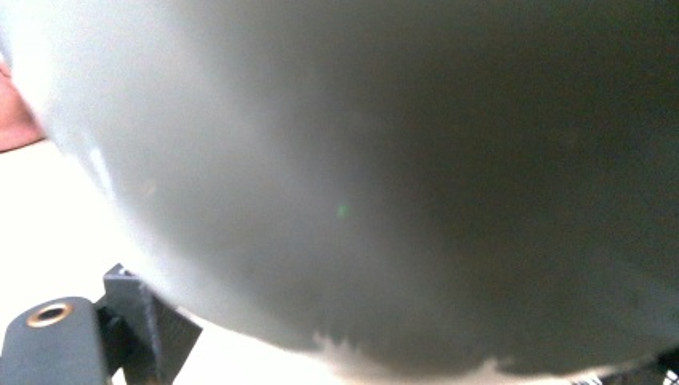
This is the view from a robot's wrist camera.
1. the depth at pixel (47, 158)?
about 32.5 centimeters
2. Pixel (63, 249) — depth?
about 23.1 centimeters
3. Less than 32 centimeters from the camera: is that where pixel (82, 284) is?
yes
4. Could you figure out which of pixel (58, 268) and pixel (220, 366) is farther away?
pixel (58, 268)
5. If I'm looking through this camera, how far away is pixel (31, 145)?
about 34.3 centimeters
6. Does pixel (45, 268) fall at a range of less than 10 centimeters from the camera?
no
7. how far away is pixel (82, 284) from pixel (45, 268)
about 3.2 centimeters
